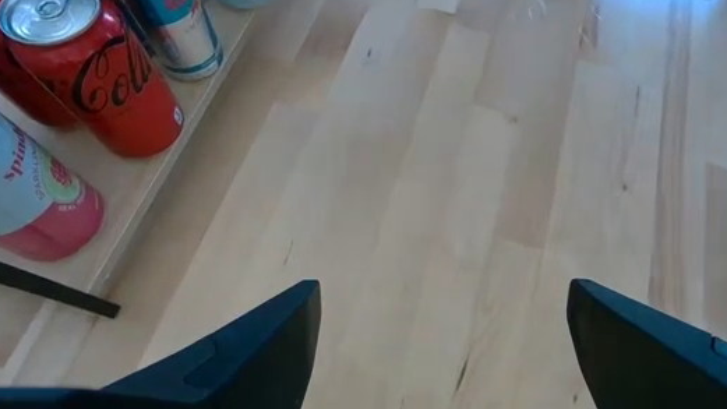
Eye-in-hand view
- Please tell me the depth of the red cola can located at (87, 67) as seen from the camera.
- That's 28.3 cm.
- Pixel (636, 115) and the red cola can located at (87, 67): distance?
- That's roughly 46.7 cm.
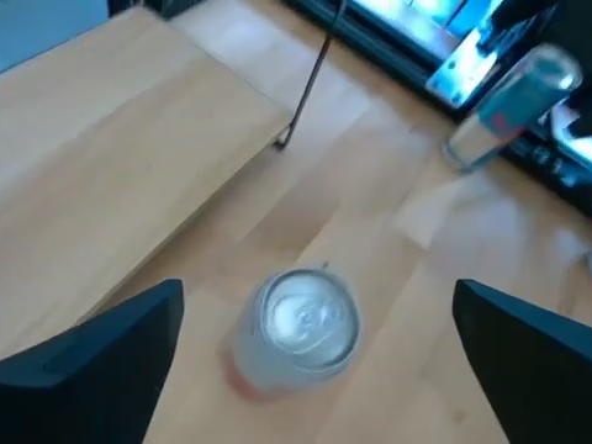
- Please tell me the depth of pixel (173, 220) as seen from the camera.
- That's 29.2 cm.
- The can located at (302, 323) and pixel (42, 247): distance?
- That's roughly 18.5 cm.
